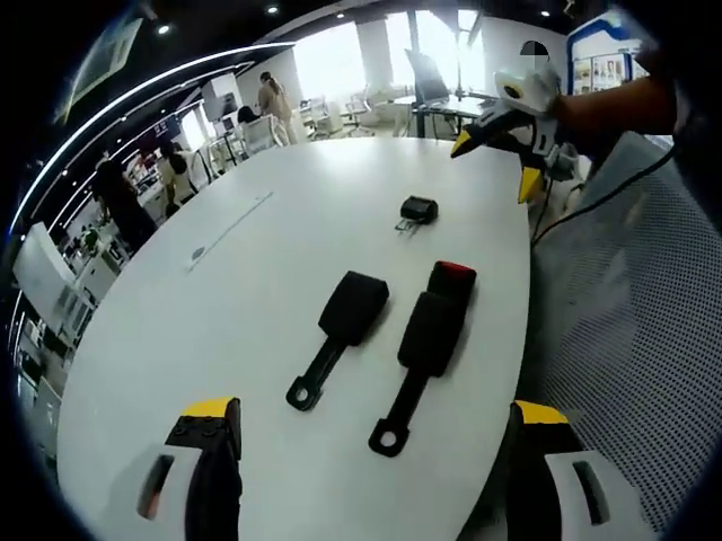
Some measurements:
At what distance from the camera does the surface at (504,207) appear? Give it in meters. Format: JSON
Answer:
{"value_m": 0.362}
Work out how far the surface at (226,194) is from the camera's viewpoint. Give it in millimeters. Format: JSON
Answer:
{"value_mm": 588}
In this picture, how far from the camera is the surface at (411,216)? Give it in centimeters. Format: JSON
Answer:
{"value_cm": 34.6}
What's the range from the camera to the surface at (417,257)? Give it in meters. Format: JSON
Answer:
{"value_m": 0.305}
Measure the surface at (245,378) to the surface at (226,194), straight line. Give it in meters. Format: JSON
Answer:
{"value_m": 0.610}
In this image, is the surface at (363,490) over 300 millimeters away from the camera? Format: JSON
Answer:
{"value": false}
